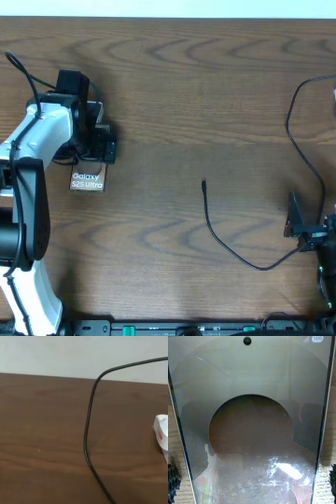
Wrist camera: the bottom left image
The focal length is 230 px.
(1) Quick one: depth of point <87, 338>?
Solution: about 56.2 cm
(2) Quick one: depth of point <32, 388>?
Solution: about 54.3 cm
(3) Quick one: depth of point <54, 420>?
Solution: about 43.4 cm
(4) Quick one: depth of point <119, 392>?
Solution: about 54.6 cm
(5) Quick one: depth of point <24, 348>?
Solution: about 58.2 cm
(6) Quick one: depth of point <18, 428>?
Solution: about 40.5 cm
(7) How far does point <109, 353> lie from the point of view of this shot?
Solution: about 58.1 cm
